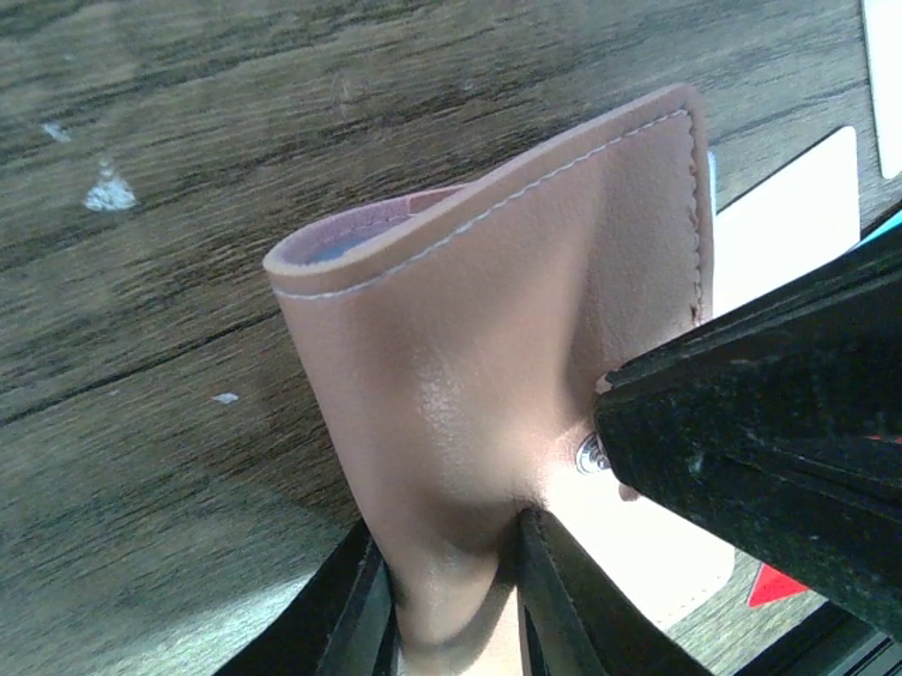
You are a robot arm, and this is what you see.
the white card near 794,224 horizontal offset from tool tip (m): 0.073 right
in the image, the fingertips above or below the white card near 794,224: below
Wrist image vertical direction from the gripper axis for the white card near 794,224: up
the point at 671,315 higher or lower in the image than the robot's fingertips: higher
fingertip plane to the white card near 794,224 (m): 0.047
